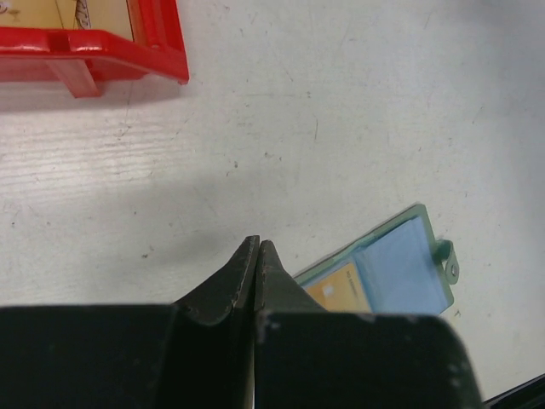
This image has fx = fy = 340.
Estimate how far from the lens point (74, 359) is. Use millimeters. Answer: 30 millimeters
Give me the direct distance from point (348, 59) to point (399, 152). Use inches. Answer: 3.4 inches
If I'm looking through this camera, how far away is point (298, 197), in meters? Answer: 0.252 meters
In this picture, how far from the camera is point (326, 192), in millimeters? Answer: 261 millimeters
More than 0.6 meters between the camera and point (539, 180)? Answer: nope
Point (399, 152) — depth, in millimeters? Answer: 284 millimeters
